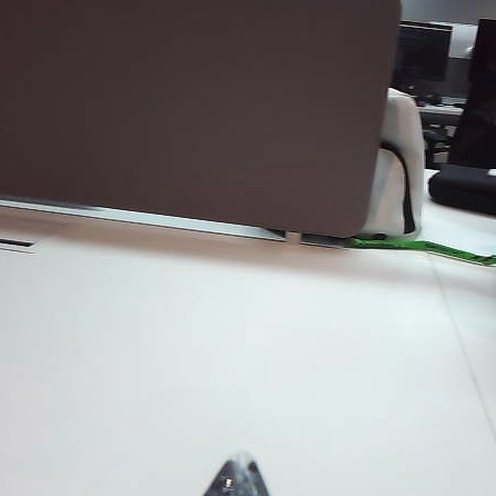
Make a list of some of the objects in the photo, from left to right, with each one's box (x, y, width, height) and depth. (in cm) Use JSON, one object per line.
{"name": "black computer monitor", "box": [391, 21, 62, 72], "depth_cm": 379.7}
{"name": "black office chair", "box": [423, 126, 29, 43], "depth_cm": 355.8}

